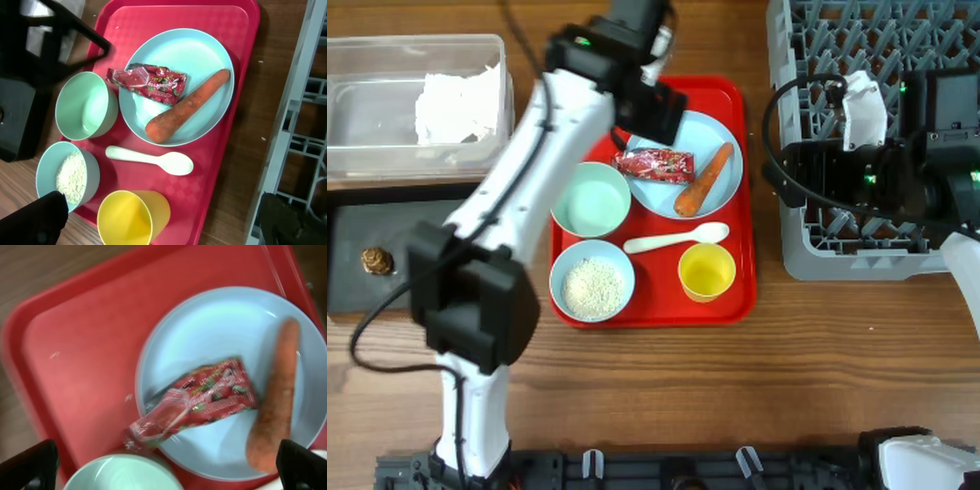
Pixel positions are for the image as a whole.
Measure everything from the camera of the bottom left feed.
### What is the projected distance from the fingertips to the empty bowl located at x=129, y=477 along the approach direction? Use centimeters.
9.6 centimeters

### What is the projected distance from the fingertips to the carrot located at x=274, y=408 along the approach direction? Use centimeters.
9.7 centimeters

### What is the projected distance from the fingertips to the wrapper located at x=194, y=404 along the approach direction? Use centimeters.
11.2 centimeters

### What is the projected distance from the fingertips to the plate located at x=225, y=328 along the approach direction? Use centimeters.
15.4 centimeters

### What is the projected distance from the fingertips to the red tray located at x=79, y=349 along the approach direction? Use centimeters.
15.3 centimeters

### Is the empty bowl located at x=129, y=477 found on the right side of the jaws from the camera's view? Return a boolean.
false

